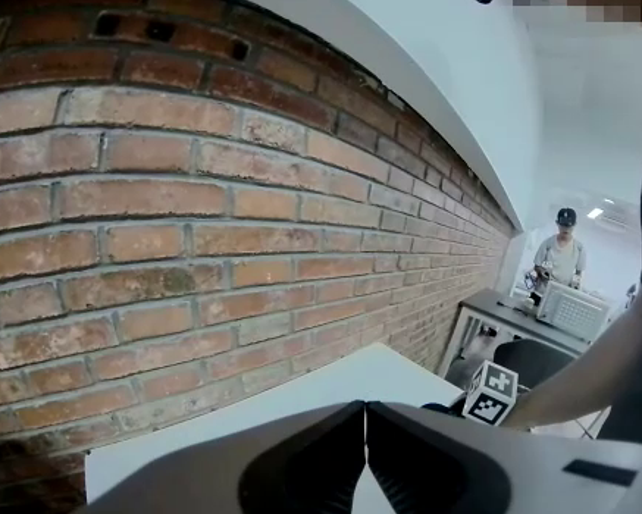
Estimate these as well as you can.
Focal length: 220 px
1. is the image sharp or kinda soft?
Kinda soft, with wide-angle distortion.
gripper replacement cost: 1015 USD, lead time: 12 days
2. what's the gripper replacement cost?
The gripper replacement costs 1015 USD.
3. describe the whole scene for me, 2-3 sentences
A brick wall fills most of the left side, with a white table surface below it and black gripper fingers at the bottom edge. On the right, an arm reaches in next to a white cube with black-and-white marker patterns. Further back, a person in a dark cap stands behind a grey table in a bright white room.
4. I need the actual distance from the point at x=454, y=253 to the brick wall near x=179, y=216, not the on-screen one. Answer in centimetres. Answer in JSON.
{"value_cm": 107.4}
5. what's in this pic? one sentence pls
A wide-angle view past a black gripper toward a brick wall and white tabletop, with someone's arm at the right and a person in a cap in the background.
